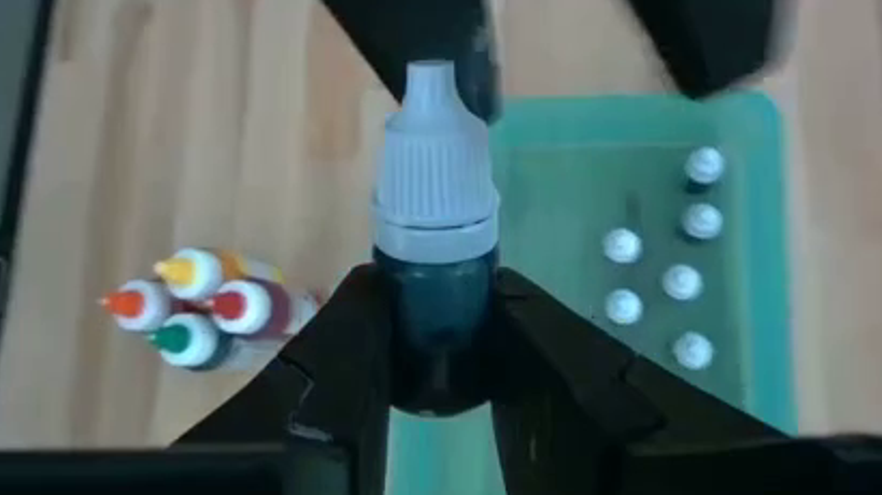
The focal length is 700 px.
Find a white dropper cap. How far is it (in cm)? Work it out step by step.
Position in the image: (435, 181)
Edge pixels: (436, 61), (436, 263)
Apparent span = 263 - 61 = 202 px
Actual span ~ 2.8 cm
Distance = focal length * actual span / apparent span = 700 * 2.8 / 202 = 9.7 cm
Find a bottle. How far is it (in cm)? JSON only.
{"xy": [196, 272], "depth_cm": 37.2}
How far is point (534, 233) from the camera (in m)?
0.422
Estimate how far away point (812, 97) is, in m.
0.394
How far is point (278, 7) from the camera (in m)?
0.515
